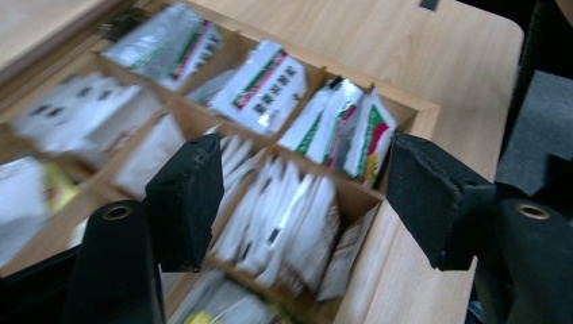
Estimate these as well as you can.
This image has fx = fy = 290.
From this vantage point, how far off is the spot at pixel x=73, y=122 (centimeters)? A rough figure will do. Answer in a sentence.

The depth is 19 centimeters.

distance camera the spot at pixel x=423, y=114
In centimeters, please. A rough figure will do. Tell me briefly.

Roughly 18 centimeters.

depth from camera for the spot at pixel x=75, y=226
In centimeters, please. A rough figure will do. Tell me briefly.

About 15 centimeters from the camera.

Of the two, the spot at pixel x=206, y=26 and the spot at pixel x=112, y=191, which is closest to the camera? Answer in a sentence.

The closer one is the spot at pixel x=112, y=191.

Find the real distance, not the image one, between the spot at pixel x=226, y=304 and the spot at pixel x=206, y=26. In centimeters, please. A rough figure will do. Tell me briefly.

approx 18 centimeters

